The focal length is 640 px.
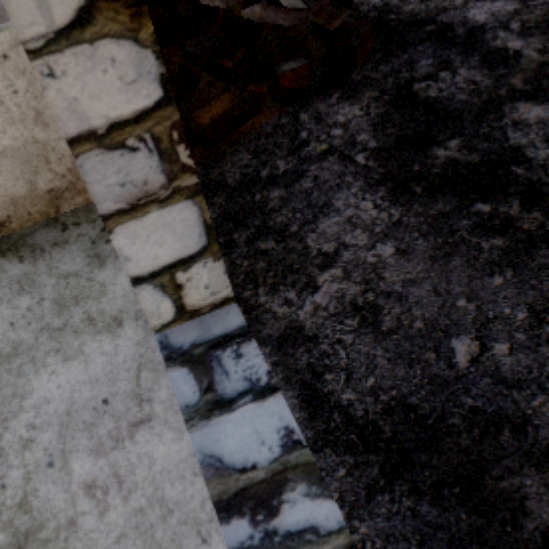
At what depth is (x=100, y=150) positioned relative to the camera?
1662 mm

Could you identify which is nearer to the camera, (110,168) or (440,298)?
(110,168)

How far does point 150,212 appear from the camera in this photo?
184 cm

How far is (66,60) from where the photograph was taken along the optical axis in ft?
4.88

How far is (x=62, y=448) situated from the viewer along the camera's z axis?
6.24ft

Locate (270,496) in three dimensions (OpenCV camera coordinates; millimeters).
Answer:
(-17, 591, 1689)

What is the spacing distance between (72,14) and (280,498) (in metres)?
1.30

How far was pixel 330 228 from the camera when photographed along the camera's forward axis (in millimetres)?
2396

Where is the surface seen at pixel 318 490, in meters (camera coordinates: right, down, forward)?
(0.11, 0.57, 1.68)

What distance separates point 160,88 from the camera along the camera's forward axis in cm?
162

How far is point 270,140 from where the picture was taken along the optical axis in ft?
9.41

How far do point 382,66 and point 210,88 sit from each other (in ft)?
2.74

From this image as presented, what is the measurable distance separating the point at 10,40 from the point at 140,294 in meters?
1.07

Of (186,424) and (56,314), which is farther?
(56,314)

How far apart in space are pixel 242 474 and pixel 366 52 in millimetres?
2290

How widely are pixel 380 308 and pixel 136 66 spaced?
106 cm

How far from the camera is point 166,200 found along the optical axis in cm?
184

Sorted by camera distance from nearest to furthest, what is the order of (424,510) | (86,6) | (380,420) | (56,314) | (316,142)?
(86,6) < (424,510) < (380,420) < (56,314) < (316,142)

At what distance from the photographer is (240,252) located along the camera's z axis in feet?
7.81

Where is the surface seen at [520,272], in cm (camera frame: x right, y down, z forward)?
(77, 0, 211)

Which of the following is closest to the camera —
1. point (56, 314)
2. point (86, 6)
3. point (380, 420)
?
point (86, 6)

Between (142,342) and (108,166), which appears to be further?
(142,342)

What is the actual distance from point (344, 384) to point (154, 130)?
0.91 meters
